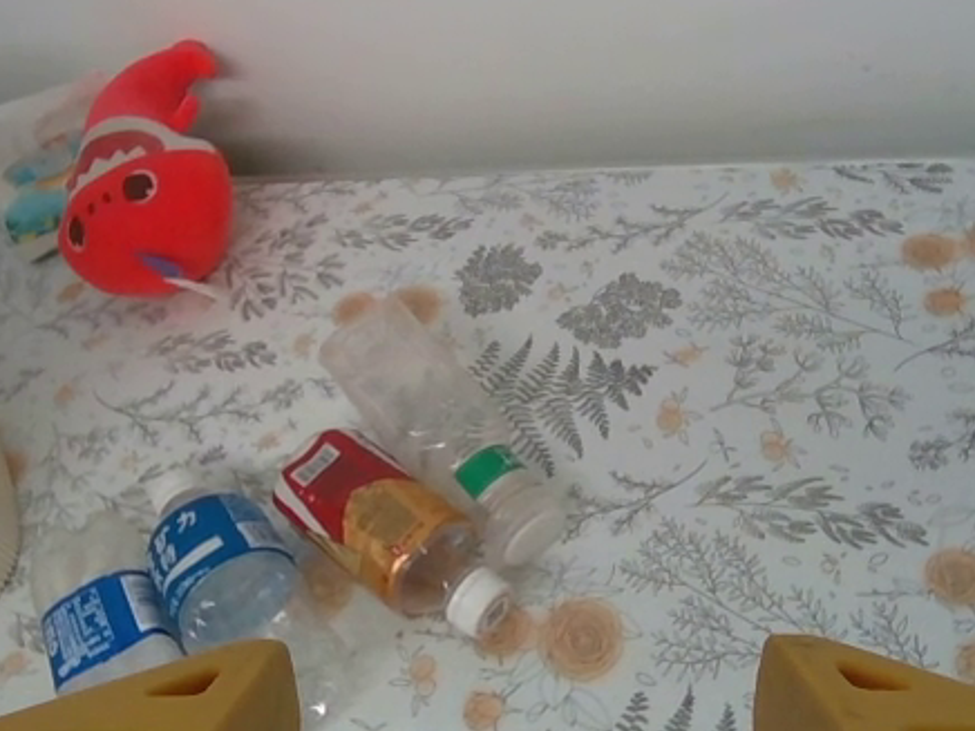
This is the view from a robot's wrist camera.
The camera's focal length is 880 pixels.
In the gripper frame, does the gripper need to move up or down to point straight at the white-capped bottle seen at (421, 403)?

down

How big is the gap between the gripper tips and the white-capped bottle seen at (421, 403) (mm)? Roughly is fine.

380

